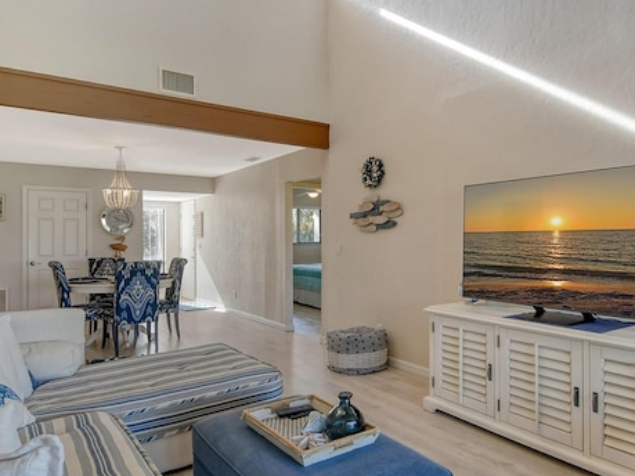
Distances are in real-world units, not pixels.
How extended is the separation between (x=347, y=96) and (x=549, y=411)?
366 centimetres

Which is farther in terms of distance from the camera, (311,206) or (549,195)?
(311,206)

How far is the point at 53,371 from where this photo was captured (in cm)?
266

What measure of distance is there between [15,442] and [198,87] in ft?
12.0

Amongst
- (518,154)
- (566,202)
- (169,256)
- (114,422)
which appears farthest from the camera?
(169,256)

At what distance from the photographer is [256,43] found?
4.71 m

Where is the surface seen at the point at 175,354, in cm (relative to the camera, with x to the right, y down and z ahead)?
(-93, 77, 310)

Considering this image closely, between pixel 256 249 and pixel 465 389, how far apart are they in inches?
170

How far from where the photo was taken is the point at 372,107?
4.64 metres

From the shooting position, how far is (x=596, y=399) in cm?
227

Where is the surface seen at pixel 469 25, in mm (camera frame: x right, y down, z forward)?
(1255, -1742, 3694)

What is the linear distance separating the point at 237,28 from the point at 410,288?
3051 millimetres

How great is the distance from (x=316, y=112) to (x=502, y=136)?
2322 mm

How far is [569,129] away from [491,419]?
77.9 inches

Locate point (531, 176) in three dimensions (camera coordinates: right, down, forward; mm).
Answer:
(1537, -440, 3173)

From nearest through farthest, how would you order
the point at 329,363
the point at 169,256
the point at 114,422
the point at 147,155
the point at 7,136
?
the point at 114,422, the point at 329,363, the point at 7,136, the point at 147,155, the point at 169,256

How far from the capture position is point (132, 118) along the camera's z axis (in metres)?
4.02

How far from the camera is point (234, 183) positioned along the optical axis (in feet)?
24.8

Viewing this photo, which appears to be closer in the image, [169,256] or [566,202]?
[566,202]

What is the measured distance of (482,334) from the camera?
289 centimetres

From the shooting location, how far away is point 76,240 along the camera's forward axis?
7206mm

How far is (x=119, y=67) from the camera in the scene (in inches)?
157

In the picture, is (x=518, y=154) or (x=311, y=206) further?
(x=311, y=206)
